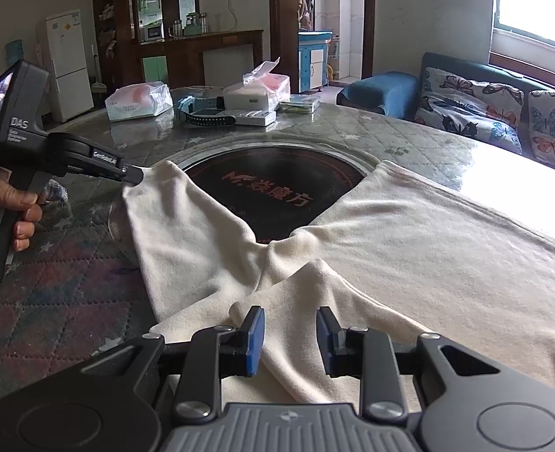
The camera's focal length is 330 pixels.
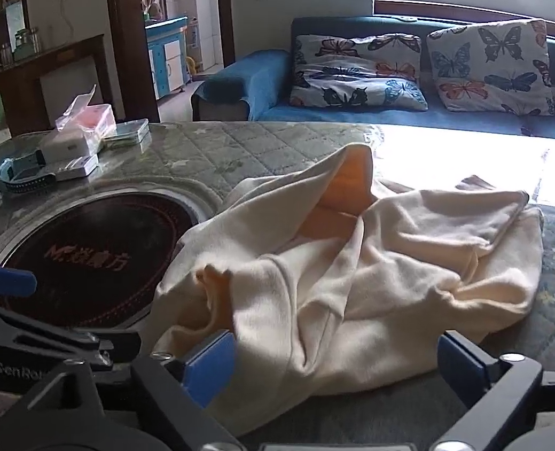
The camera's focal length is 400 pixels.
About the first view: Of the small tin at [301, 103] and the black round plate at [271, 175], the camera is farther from the small tin.
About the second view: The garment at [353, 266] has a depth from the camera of 0.242 m.
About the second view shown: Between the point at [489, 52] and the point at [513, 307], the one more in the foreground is the point at [513, 307].
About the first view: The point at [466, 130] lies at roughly 1.367 m from the camera.
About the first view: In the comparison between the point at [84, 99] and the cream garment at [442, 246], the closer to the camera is the cream garment at [442, 246].
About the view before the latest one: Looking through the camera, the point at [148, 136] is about 0.520 m away.
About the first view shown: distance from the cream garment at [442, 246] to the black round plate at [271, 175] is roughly 0.208 m
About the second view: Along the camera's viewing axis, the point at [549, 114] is 1.515 m out.
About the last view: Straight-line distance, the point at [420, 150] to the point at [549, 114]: 1.579 m.
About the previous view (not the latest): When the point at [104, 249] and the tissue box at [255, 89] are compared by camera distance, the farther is the tissue box at [255, 89].
